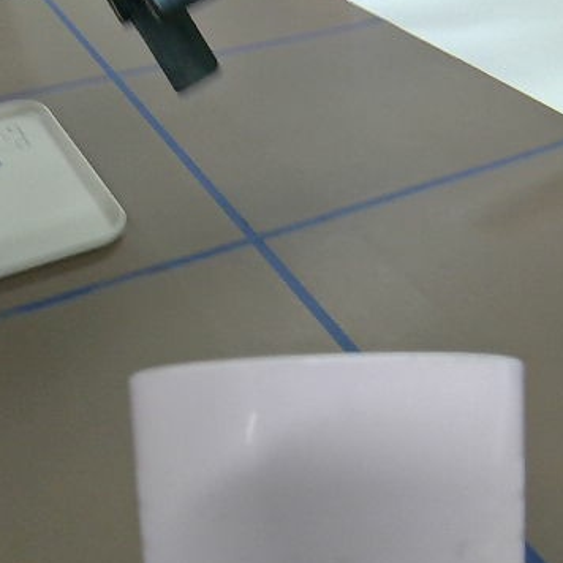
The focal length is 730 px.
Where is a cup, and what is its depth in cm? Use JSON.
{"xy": [331, 498], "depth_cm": 10.5}
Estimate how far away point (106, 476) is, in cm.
44.3
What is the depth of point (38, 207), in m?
0.67
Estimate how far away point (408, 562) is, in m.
0.11
